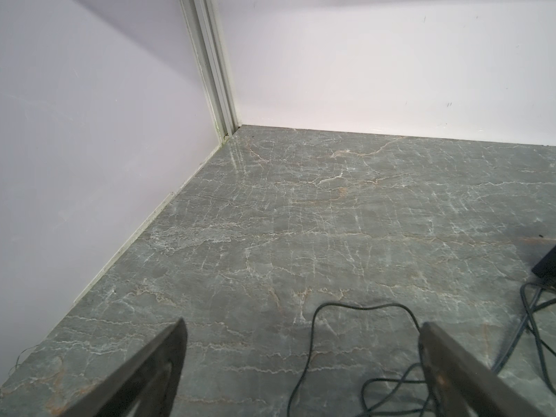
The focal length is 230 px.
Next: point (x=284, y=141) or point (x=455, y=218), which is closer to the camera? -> Point (x=455, y=218).
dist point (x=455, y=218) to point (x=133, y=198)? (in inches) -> 15.8 inches.
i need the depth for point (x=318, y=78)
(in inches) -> 15.5 inches.
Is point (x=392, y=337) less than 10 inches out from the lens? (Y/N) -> Y.
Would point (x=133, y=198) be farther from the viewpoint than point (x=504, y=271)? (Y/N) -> Y.
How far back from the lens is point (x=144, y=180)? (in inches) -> 13.7 inches.
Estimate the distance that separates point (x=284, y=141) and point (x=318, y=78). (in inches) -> 4.6 inches.
